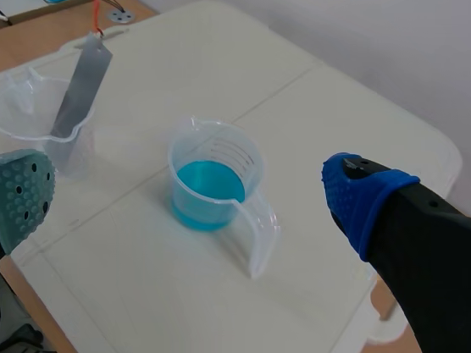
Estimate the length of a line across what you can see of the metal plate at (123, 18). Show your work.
Physical size ~ 8.0 cm
Opposite edges: (107, 16), (135, 16)
Apparent size = 135 - 107 = 28 px
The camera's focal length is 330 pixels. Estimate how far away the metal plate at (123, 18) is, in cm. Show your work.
Distance = focal length * physical size / apparent size = 330 * 8.0 / 28 = 94.3 cm
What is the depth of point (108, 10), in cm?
97.7
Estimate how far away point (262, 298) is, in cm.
31.9
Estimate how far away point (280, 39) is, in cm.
61.1
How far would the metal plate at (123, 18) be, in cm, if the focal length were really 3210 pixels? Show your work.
Distance = focal length * physical size / apparent size = 3210 * 8.0 / 28 = 917.1 cm
